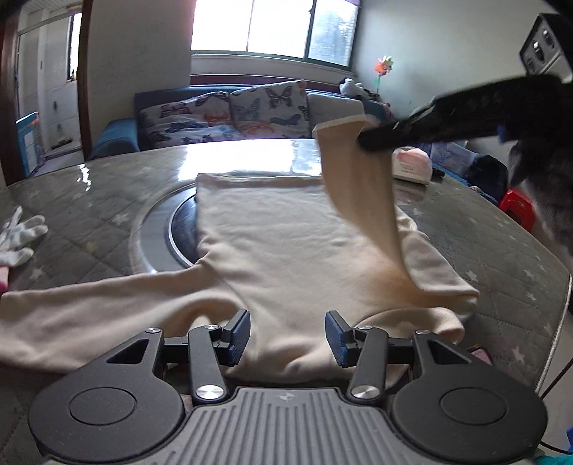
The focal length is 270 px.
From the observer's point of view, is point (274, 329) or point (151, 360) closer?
point (151, 360)

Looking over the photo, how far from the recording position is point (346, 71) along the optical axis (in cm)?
272.5

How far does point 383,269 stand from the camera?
265 mm

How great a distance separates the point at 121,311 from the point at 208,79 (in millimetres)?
2244

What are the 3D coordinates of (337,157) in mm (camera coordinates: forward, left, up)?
(201, -40, 75)

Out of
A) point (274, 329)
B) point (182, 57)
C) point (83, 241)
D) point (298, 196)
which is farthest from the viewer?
point (182, 57)

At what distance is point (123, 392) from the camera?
51 millimetres

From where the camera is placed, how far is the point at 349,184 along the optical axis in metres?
0.204

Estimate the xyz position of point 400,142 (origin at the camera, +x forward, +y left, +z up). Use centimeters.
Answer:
(14.7, -7.1, 6.8)

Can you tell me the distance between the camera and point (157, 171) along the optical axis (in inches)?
16.06

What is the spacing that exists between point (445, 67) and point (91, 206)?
2.856 meters

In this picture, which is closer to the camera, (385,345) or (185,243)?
(385,345)

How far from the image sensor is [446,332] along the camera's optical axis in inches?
7.11

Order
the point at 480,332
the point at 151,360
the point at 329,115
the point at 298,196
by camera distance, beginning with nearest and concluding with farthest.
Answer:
the point at 151,360
the point at 480,332
the point at 298,196
the point at 329,115

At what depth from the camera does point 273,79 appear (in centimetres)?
214.5

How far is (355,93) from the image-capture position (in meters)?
2.191

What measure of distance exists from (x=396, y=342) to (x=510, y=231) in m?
0.562

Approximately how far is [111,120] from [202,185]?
5.808 ft

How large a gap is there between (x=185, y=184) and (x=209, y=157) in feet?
0.415

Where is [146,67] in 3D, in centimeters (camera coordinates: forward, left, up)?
(132.5, 98.7, 128.3)

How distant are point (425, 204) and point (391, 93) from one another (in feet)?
8.989

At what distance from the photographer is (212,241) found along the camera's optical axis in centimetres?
26.6
